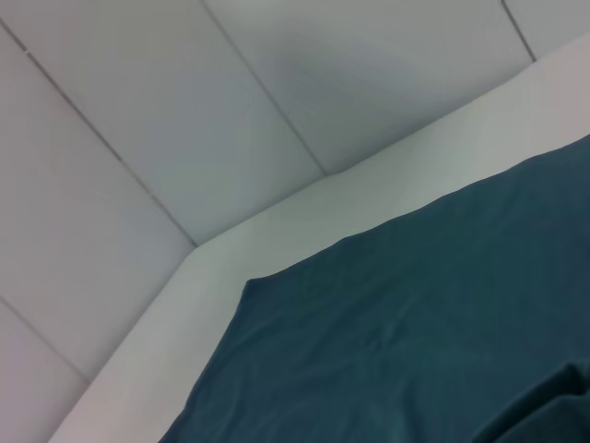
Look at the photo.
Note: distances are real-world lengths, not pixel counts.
> The spot at (179, 155) to the spot at (313, 317), how far?
60.3 centimetres
> Work out how far the spot at (226, 216) is from the camera's viewpoint.
118.1 centimetres
> Tell me the distance between the spot at (349, 165) and the spot at (226, 216).
31.4 centimetres
> How big is the depth gap between the spot at (113, 73) and the spot at (313, 317)?
42.0 centimetres
> What's the difference between how far the spot at (80, 189) is and how far the spot at (572, 178) is from the camera?
56.3 centimetres
> What's the range from the camera to the spot at (179, 155)?
112.3 centimetres
> Give the depth of the spot at (349, 165) relative to the camera.
100.7 centimetres
> Tell me the distance between the spot at (113, 73) and the spot at (80, 189).
23.1 centimetres
